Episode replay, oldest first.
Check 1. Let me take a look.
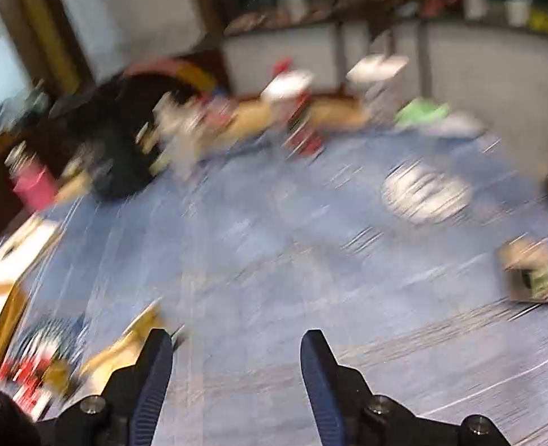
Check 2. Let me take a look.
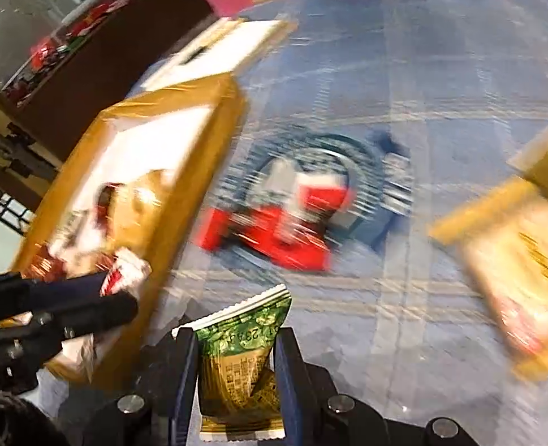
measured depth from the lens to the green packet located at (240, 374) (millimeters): 110
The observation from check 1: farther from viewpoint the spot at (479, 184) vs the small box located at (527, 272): spot at (479, 184)
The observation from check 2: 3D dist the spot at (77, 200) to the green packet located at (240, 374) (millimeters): 375
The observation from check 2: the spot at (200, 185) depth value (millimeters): 277
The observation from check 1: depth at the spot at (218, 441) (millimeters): 264
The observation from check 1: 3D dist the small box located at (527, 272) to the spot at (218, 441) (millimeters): 386
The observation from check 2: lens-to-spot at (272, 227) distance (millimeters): 232
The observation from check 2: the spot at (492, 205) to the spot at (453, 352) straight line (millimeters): 83
